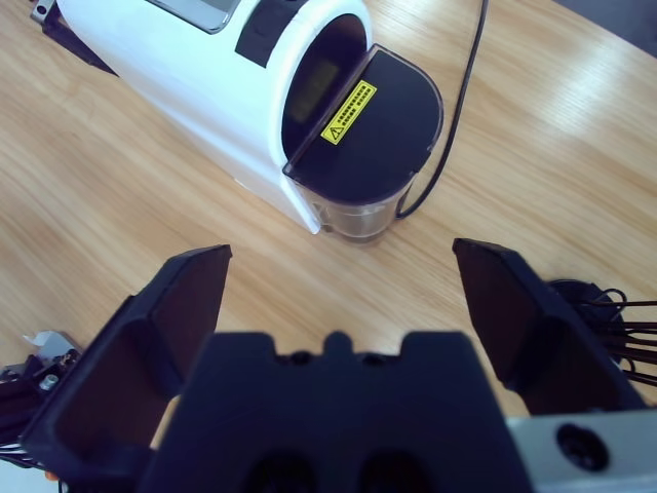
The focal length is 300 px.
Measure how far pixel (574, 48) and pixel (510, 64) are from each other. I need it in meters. 0.084
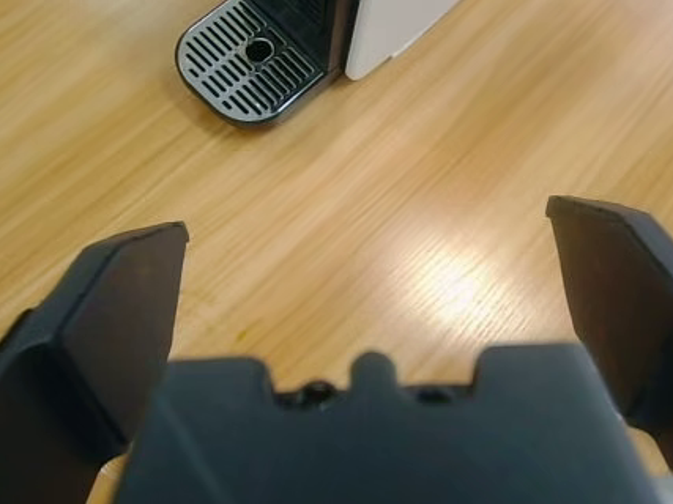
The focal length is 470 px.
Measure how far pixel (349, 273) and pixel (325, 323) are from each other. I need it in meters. 0.038
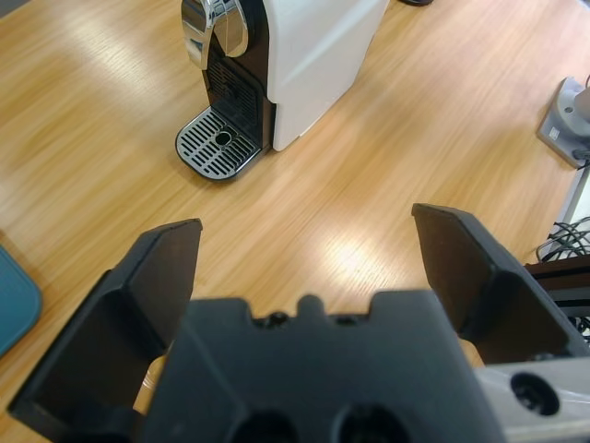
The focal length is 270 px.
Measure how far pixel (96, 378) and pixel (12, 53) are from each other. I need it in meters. 0.502
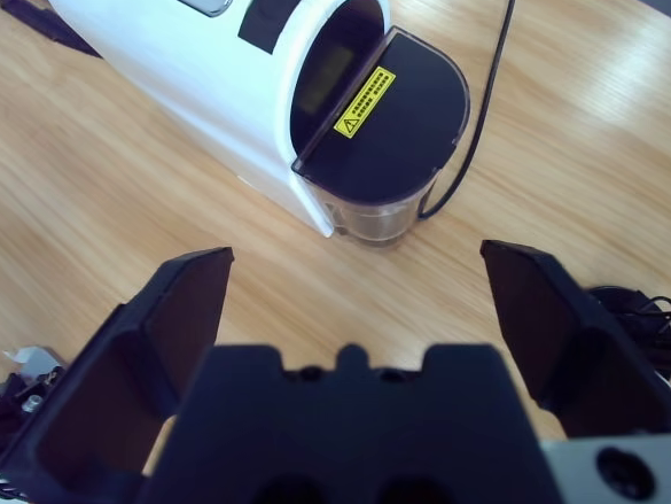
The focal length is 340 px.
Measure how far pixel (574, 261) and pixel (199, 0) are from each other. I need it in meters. 0.364
